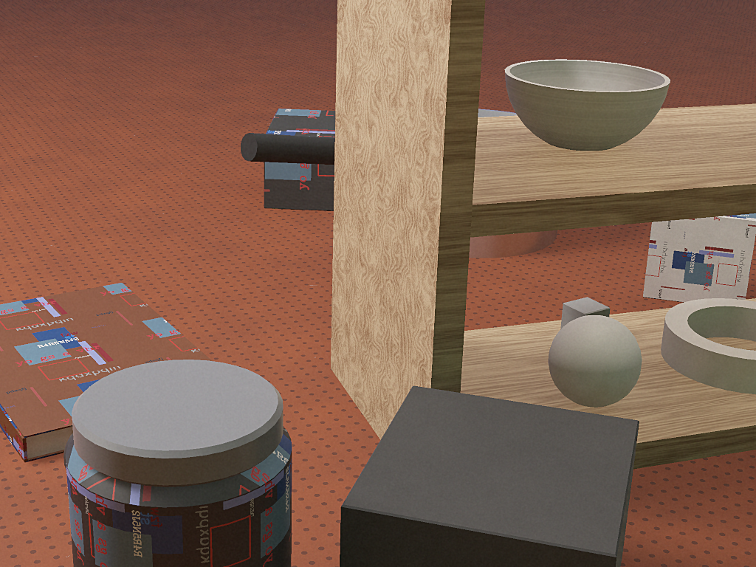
The vector from the box at (700, 258) to the ball at (594, 361) has a length of 271 mm.
The box at (700, 258) and the ball at (594, 361) differ in depth, and the closer of them is the ball.
The estimated distance from the jar at (180, 469) to the point at (448, 292) is 225 mm.
The real-world distance between the point at (704, 148) and the point at (551, 331) is approximately 182 mm.
The camera is separated from the jar at (180, 469) by 418 mm.
The estimated depth of the point at (574, 222) from the camera is 617 mm.
Measured in 3D, the distance from the point at (461, 255) to the point at (464, 199) is 30 mm.
Along the camera's viewing axis, the point at (551, 331) is 834 mm out.
